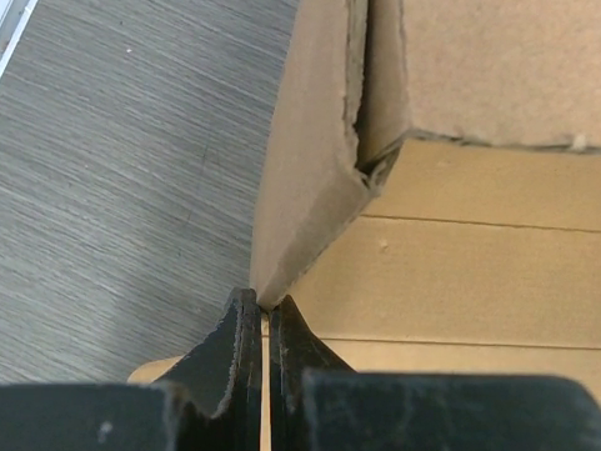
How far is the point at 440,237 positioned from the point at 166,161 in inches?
5.58

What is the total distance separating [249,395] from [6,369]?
8.64 inches

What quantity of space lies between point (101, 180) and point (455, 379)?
243 mm

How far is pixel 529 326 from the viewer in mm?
243

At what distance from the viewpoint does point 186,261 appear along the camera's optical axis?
0.816 feet

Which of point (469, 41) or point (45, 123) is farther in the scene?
point (45, 123)

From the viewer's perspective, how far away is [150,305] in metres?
0.246

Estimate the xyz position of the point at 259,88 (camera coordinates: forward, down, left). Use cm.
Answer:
(25.6, -7.1, 2.2)

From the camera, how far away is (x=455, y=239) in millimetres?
239

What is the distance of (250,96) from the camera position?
0.839 feet

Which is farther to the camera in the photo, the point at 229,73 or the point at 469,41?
the point at 229,73

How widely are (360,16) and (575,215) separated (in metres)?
0.202

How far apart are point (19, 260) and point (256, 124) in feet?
0.461

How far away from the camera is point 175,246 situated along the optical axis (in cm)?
24.9

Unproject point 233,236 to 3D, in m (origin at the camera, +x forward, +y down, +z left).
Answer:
(0.251, 0.006, 0.035)

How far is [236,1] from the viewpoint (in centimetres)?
25.8

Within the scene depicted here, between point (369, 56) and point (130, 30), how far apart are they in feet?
0.709

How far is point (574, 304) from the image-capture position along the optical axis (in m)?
0.246

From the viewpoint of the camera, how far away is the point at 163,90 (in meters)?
0.253

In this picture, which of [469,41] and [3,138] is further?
[3,138]

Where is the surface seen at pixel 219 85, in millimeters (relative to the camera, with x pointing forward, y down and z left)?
(255, -73, 42)
